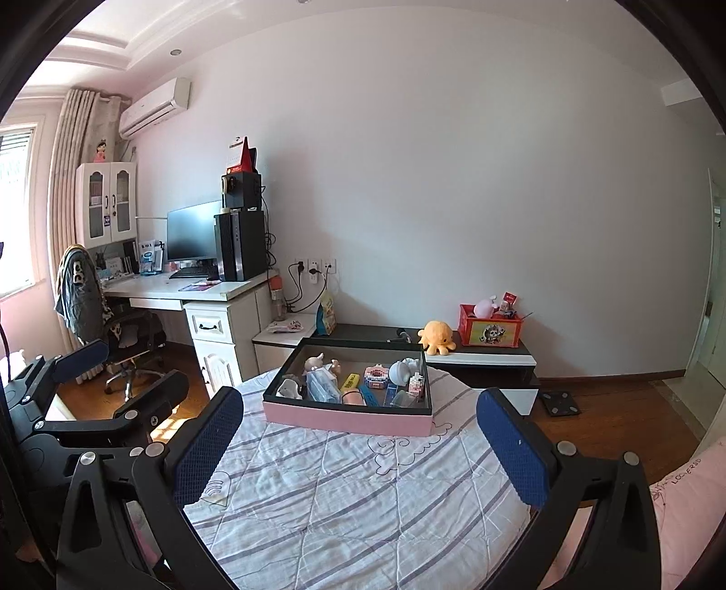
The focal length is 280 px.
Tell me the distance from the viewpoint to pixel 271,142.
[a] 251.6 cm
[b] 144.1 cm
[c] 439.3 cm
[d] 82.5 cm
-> [b]
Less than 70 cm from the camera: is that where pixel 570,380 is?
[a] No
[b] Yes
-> [a]
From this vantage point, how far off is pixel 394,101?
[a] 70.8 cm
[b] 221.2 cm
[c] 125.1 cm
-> [c]
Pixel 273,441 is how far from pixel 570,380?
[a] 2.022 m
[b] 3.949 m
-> [a]
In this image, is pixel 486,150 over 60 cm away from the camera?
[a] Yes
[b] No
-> [a]
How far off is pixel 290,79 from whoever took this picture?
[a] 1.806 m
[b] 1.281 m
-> [b]
